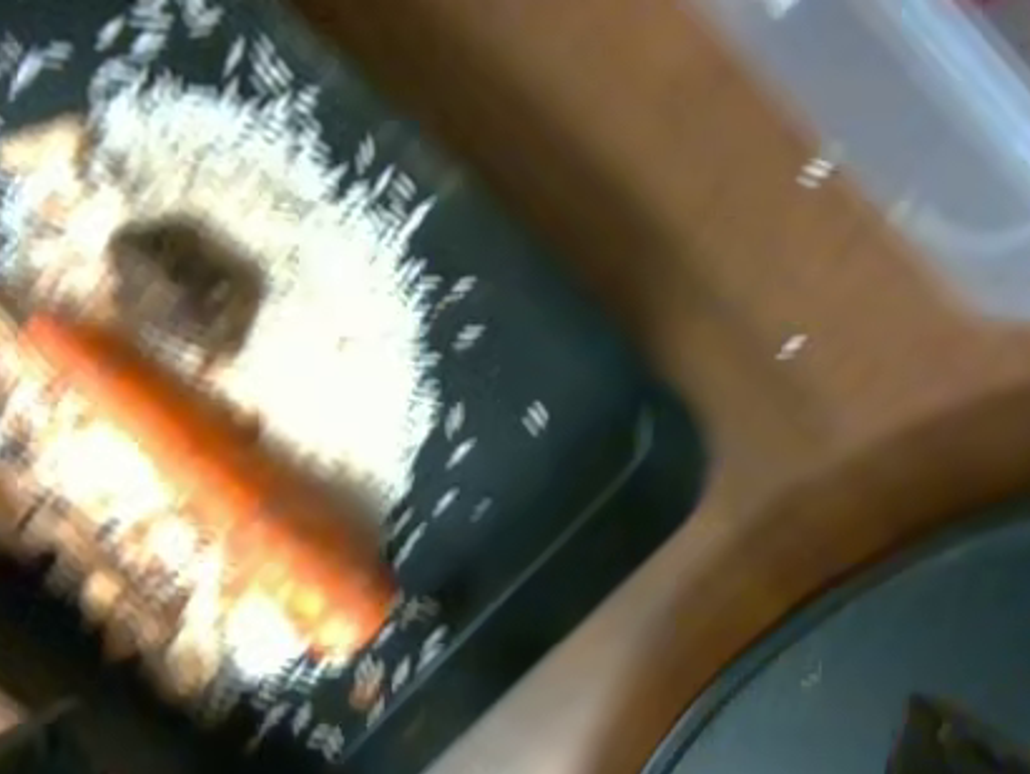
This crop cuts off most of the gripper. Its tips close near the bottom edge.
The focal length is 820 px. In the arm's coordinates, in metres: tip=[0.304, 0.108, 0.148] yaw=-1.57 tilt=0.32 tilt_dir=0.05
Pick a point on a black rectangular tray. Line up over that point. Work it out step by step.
Black rectangular tray: at (581, 488)
Going straight down, the gripper lands at: (510, 495)
Offset right in the image ≈ 0.021 m
Offset up in the image ≈ 0.002 m
Image right, in the arm's axes = (cos(yaw), sin(yaw)) = (cos(-1.57), sin(-1.57)) = (0.001, -1.000)
Image up, in the arm's axes = (-sin(yaw), cos(yaw)) = (1.000, 0.001)
Move = offset right × image right + offset up × image up = 0.021 × (0.001, -1.000) + 0.002 × (1.000, 0.001) = (0.002, -0.021) m
New position = tip + move = (0.304, 0.108) + (0.002, -0.021) = (0.306, 0.087) m
Distance to move = √(0.002² + (-0.021)²) = 0.021 m
Already lined up (within 0.02 m)? 0.021 ≥ 0.02, so no
